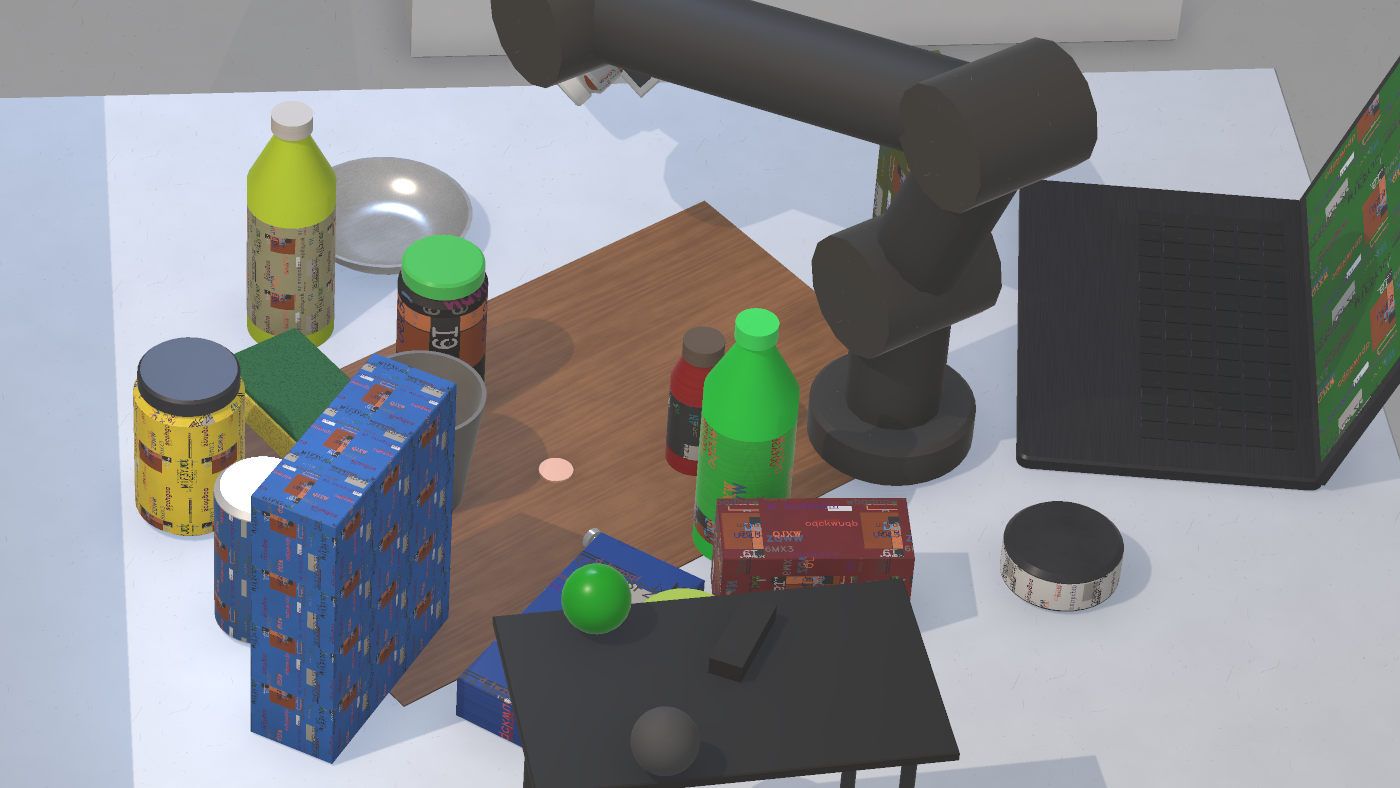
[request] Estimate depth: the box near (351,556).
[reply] About 11.1 feet.
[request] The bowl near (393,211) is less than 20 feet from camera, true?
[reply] Yes.
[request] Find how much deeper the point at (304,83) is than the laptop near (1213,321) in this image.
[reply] About 4.8 feet.
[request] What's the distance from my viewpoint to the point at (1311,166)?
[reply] About 17.5 feet.
